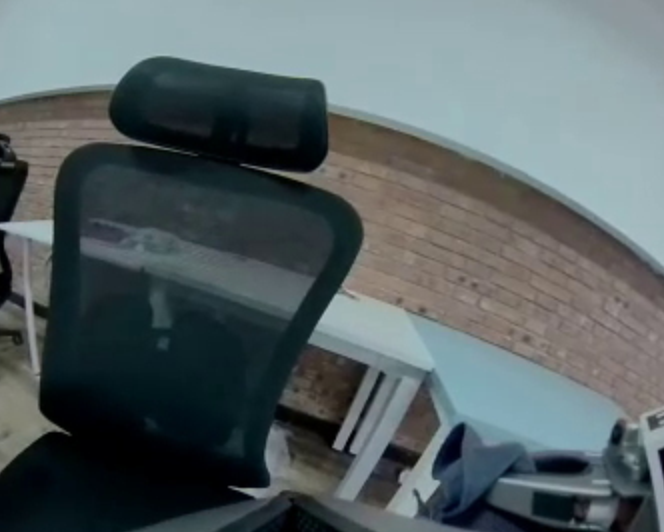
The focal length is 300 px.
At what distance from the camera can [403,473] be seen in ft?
4.003

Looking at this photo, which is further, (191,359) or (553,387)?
(553,387)

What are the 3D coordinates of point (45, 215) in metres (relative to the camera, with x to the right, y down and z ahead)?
(-1.700, -0.435, 1.404)

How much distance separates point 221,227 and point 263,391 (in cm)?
26.1

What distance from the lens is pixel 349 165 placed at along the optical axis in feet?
4.084

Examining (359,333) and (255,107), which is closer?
(255,107)

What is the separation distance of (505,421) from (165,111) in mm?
822

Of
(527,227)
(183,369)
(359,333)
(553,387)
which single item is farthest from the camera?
(527,227)

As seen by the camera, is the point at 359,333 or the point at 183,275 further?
the point at 359,333

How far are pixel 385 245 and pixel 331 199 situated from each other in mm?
811

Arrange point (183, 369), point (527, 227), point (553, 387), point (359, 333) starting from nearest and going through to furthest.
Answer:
1. point (183, 369)
2. point (359, 333)
3. point (553, 387)
4. point (527, 227)

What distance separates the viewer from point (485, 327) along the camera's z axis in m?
1.233

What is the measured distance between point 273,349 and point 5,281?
1.516m

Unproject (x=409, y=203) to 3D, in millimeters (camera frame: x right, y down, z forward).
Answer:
(304, -254, 1232)

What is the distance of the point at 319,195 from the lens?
470 millimetres

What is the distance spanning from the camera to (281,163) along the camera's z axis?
0.463m

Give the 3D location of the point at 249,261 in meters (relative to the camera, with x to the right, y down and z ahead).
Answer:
(-0.121, -0.010, 0.440)

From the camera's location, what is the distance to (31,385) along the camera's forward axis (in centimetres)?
89.7

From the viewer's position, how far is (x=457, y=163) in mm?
1202

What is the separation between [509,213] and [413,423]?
1008 millimetres

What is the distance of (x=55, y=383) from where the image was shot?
35.7cm

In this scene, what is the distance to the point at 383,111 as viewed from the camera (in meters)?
1.108

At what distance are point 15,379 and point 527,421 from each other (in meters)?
1.954
